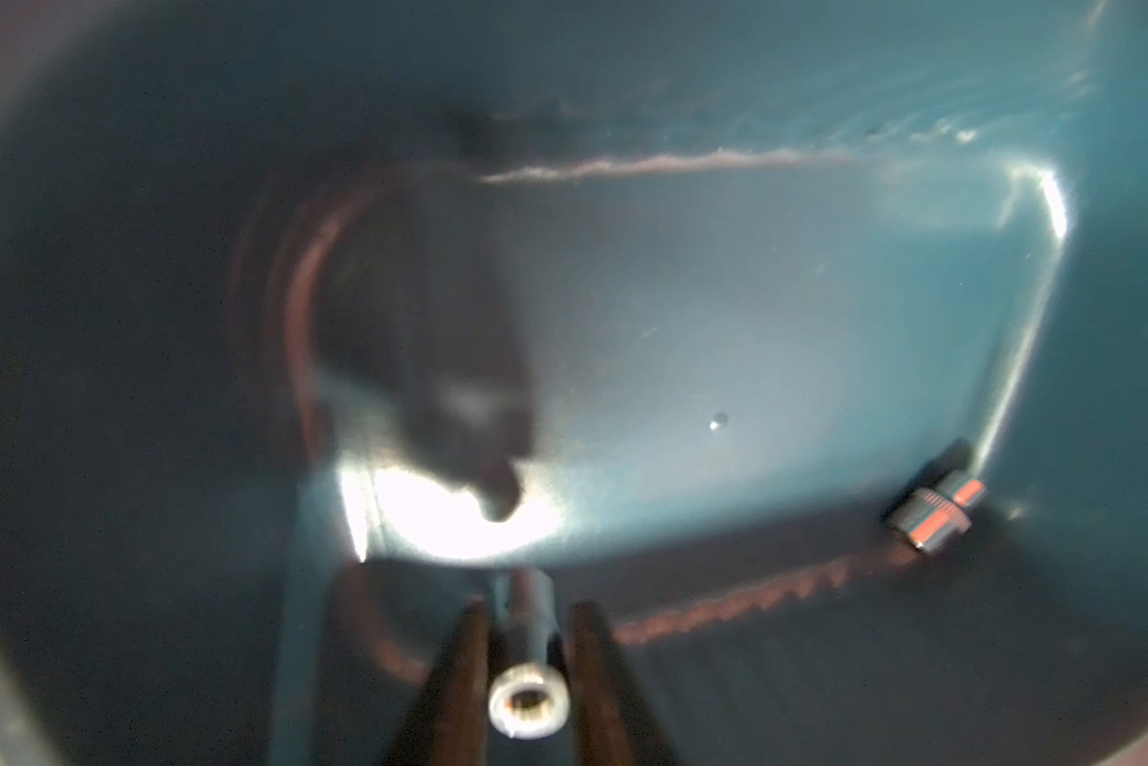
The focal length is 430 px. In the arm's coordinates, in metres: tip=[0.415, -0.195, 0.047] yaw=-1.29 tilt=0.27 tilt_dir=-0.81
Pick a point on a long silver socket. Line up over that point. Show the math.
Long silver socket: pixel (528, 690)
Where the gripper would land: (528, 623)
Gap right in the image ≈ -0.003 m
Gap up in the image ≈ -0.002 m
Image right, in the arm's axes = (cos(yaw), sin(yaw)) = (cos(-1.29), sin(-1.29)) = (0.277, -0.961)
Image up, in the arm's axes = (-sin(yaw), cos(yaw)) = (0.961, 0.277)
Move = gap right * image right + gap up * image up = -0.003 * (0.277, -0.961) + (-0.002) * (0.961, 0.277) = (-0.003, 0.002) m
New position = tip + move = (0.415, -0.195) + (-0.003, 0.002) = (0.412, -0.193) m
Distance to move = sqrt((-0.003)^2 + 0.002^2) = 0.004 m
Lined up before the move (within 0.02 m)? 0.004 < 0.02, so yes
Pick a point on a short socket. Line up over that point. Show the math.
Short socket: pixel (932, 514)
Where the gripper would land: (528, 623)
Gap right in the image ≈ 0.147 m
Gap up in the image ≈ -0.012 m, ignoring height (the point only appears above the landing spot because of the viewpoint)
Image right, in the arm's axes = (cos(yaw), sin(yaw)) = (cos(-1.29), sin(-1.29)) = (0.277, -0.961)
Image up, in the arm's axes = (-sin(yaw), cos(yaw)) = (0.961, 0.277)
Move = gap right * image right + gap up * image up = 0.147 * (0.277, -0.961) + (-0.012) * (0.961, 0.277) = (0.029, -0.145) m
New position = tip + move = (0.415, -0.195) + (0.029, -0.145) = (0.444, -0.340) m
Distance to move = sqrt(0.029^2 + (-0.145)^2) = 0.148 m
Lined up before the move (within 0.02 m)? 0.148 >= 0.02, so no
